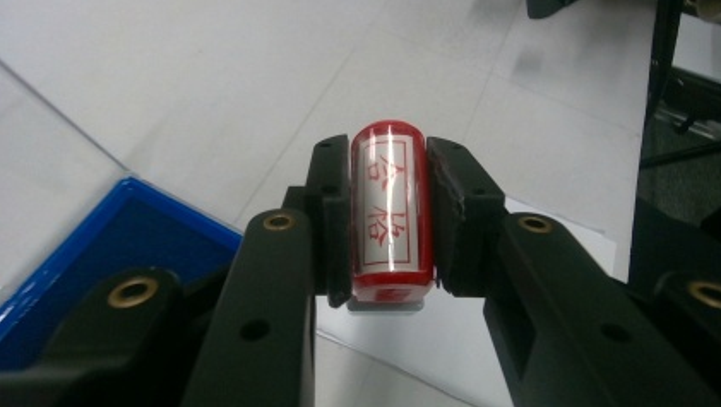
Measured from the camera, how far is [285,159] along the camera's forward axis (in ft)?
0.696

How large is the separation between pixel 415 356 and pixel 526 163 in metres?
0.135

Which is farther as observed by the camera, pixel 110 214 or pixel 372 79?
pixel 372 79

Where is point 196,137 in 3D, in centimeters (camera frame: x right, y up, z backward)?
(-9.5, 3.8, -21.4)

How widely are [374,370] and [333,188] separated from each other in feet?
0.368

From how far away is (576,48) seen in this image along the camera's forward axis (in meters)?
0.281

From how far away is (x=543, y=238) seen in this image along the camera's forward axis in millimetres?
75

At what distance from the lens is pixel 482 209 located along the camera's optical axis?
82 millimetres

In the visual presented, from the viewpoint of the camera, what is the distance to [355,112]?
0.762ft

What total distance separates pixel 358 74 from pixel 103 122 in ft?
0.511

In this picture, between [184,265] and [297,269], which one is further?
[184,265]

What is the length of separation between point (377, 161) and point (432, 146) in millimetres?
17

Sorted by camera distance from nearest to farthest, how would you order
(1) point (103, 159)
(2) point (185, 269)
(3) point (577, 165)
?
(2) point (185, 269), (1) point (103, 159), (3) point (577, 165)

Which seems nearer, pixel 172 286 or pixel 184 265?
pixel 172 286

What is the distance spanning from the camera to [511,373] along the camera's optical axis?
0.073 m

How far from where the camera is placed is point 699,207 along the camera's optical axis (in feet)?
3.336

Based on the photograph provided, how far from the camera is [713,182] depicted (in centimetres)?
106.4

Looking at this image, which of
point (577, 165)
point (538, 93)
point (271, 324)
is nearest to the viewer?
point (271, 324)

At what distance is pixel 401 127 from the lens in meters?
0.108

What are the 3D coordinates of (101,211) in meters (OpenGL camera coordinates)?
(-0.119, -0.004, -0.170)

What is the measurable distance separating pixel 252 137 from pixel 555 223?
17.8 centimetres

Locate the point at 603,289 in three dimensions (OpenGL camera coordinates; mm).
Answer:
(40, -14, -61)
